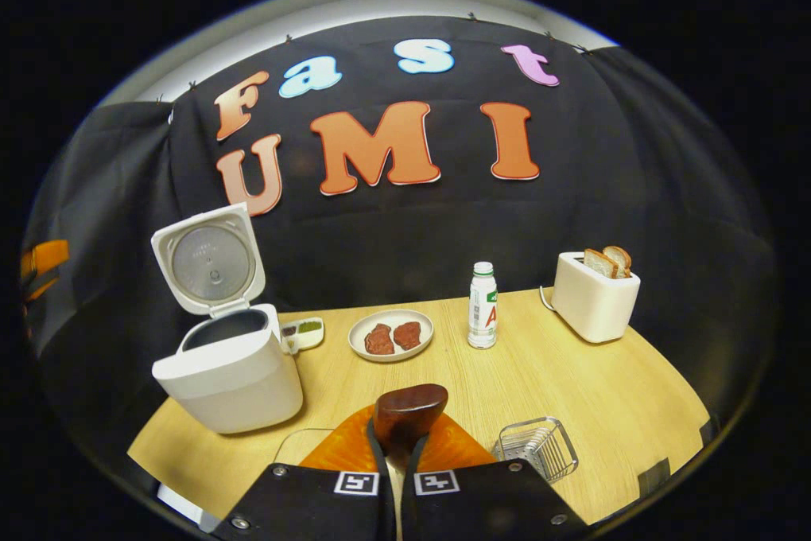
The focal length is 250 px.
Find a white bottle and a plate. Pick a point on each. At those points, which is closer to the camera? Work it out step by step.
White bottle: at (484, 286), depth ≈ 46.0 cm
Plate: at (393, 317), depth ≈ 68.6 cm
Compare the depths: 46.0 < 68.6
Answer: white bottle
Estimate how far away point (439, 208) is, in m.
0.72
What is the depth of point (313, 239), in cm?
80.1
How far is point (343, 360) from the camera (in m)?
0.55
